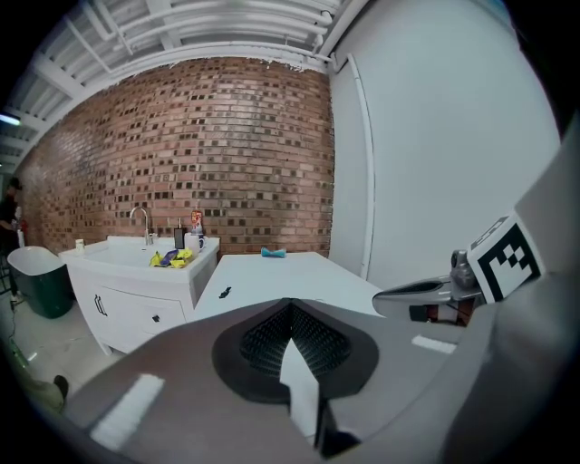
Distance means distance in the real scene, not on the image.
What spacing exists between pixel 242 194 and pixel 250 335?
0.900 metres

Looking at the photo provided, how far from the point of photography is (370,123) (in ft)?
1.981

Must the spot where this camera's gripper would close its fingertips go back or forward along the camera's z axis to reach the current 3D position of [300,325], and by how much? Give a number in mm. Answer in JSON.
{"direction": "back", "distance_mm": 18}

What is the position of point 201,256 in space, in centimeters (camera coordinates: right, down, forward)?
(-40.4, 11.7, 55.5)

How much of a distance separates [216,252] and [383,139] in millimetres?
1146

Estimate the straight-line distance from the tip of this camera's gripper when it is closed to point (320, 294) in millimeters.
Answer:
346

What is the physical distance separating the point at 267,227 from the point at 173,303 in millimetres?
682

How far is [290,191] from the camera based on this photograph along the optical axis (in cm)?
93.8

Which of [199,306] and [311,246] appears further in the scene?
[311,246]

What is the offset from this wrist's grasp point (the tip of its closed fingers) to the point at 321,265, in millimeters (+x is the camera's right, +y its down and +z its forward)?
(149, 118, 560)

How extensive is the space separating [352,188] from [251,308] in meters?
0.904

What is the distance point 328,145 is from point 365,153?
393 mm

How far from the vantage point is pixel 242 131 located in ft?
2.607

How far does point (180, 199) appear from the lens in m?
0.752

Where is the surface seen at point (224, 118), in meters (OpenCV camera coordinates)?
(-0.463, -0.796, 0.744)

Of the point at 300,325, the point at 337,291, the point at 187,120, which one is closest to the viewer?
the point at 300,325

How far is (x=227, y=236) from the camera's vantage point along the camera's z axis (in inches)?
34.18

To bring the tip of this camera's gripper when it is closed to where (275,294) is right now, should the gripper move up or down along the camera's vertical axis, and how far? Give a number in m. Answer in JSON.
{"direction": "down", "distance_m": 0.142}

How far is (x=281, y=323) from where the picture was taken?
90 millimetres

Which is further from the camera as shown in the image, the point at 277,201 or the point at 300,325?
the point at 277,201

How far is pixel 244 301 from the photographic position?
35.1 cm

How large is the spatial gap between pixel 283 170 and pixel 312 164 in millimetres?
230

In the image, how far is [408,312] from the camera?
0.110m

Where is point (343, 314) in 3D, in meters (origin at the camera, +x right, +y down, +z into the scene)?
(0.036, 0.056, 0.081)

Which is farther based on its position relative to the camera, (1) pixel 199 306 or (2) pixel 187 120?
(2) pixel 187 120

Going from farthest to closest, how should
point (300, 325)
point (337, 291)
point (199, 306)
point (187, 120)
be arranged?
point (187, 120) > point (337, 291) > point (199, 306) > point (300, 325)

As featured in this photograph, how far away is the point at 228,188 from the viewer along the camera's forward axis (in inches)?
32.66
